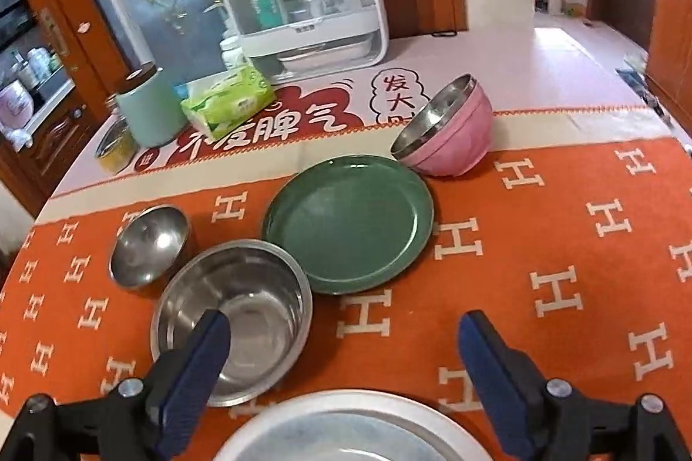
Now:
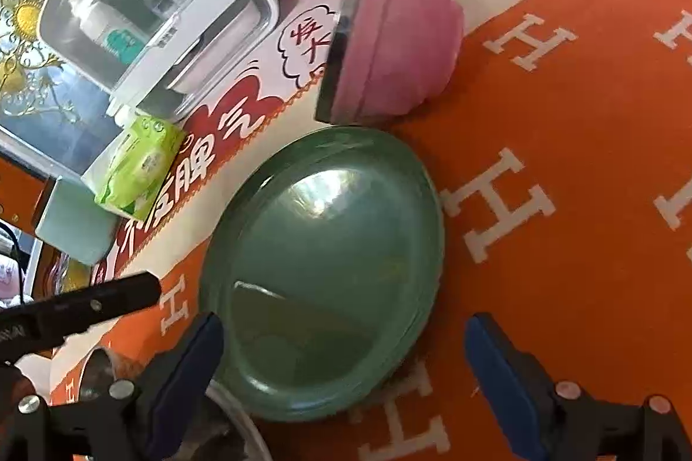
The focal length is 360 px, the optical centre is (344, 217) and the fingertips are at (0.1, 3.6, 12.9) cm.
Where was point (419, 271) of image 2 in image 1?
[406, 250]
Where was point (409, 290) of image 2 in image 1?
[397, 256]
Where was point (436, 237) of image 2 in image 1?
[423, 240]
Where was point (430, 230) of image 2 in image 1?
[421, 235]
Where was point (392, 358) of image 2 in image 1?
[374, 281]
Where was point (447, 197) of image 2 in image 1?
[436, 225]
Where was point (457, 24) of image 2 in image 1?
[485, 146]
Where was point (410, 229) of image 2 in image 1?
[412, 230]
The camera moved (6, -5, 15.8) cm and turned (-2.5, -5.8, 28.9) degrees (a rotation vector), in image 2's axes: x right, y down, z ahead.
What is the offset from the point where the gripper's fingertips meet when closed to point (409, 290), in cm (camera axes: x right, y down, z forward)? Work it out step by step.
Match in image 1: (397, 256)
Lens distortion: small
Without the rotation = (397, 256) rotated by (2.5, 5.8, -28.9) degrees = (442, 201)
Shift in y = 201 - 290 = -89 px
Pixels from centre = 201 - 217 = -16 px
Depth = (focal length * move down - pixels from centre * move ahead) / shift = (360 * (-5) - (-16) * 15.8) / (-89) = (-1800 - (-252.8)) / (-89) = -1547.2 / (-89) = 17.4 cm
Right of the camera = (x - centre x) * depth / focal length = (409 - 344) * 17.4 / 360 = 3.1 cm
Down from the camera = (y - centre y) * depth / focal length = (290 - 217) * 17.4 / 360 = 3.5 cm
Offset = (right, down, depth) - fingertips = (3.1, 3.5, 17.4) - (0.1, 3.6, 12.9) = (3.0, -0.1, 4.5) cm
If I closed now, would that point be between the fingertips? no
